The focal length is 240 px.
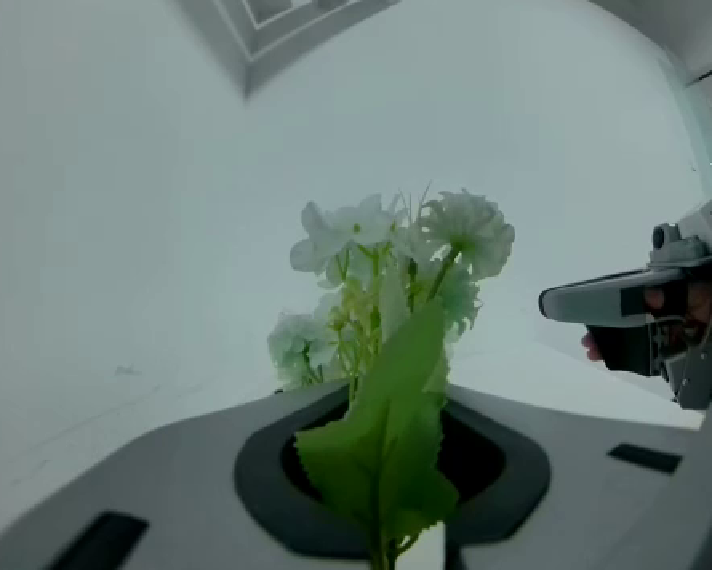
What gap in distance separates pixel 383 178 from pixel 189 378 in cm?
60.4

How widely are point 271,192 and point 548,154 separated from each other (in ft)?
2.749

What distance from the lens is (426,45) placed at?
1.766 feet

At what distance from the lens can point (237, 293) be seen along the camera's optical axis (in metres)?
0.589

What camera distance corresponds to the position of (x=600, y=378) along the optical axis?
1.127 feet

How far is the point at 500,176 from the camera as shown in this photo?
1.860 ft

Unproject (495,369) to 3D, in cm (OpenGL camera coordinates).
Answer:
(33.3, -21.2, -51.8)

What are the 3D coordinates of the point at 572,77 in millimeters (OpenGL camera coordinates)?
(804, 788, -505)

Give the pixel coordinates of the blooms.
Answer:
(396, 260)

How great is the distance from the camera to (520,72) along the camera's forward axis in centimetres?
52.4

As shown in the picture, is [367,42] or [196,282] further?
[367,42]

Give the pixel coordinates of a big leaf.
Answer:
[389,444]

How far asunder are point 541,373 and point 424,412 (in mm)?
562

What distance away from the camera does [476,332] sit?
0.605 meters

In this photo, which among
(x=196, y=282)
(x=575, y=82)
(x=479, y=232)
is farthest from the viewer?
(x=575, y=82)

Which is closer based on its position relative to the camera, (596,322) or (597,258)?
(596,322)

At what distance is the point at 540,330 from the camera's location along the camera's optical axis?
59.4 centimetres

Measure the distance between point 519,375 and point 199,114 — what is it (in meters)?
0.894

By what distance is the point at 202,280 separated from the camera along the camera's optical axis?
0.435m
